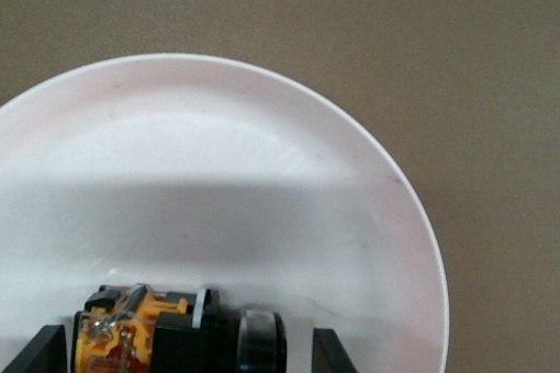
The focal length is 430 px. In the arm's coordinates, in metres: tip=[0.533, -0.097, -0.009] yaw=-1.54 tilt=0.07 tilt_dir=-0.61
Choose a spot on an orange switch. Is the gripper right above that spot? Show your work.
Orange switch: pixel (176, 360)
Going straight down, the gripper lands at: (193, 339)
Offset right in the image ≈ -0.005 m
Offset up in the image ≈ 0.008 m (measured in the arm's xy plane; from this camera angle, the point appears below the landing spot)
Image right, in the arm's axes = (cos(yaw), sin(yaw)) = (cos(-1.54), sin(-1.54)) = (0.031, -1.000)
Image up, in the arm's axes = (-sin(yaw), cos(yaw)) = (1.000, 0.031)
Move = offset right × image right + offset up × image up = -0.005 × (0.031, -1.000) + 0.008 × (1.000, 0.031) = (0.008, 0.005) m
New position = tip + move = (0.533, -0.097) + (0.008, 0.005) = (0.541, -0.092) m
Distance to move = √(0.008² + 0.005²) = 0.009 m
Lined up (within 0.02 m)? 0.009 < 0.02, so yes
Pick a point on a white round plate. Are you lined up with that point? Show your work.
White round plate: pixel (165, 195)
Going straight down, the gripper lands at: (193, 339)
Offset right in the image ≈ -0.008 m
Offset up in the image ≈ 0.056 m
Image right, in the arm's axes = (cos(yaw), sin(yaw)) = (cos(-1.54), sin(-1.54)) = (0.031, -1.000)
Image up, in the arm's axes = (-sin(yaw), cos(yaw)) = (1.000, 0.031)
Move = offset right × image right + offset up × image up = -0.008 × (0.031, -1.000) + 0.056 × (1.000, 0.031) = (0.056, 0.010) m
New position = tip + move = (0.533, -0.097) + (0.056, 0.010) = (0.589, -0.087) m
Distance to move = √(0.056² + 0.010²) = 0.057 m
Lined up (within 0.02 m)? 0.057 ≥ 0.02, so no
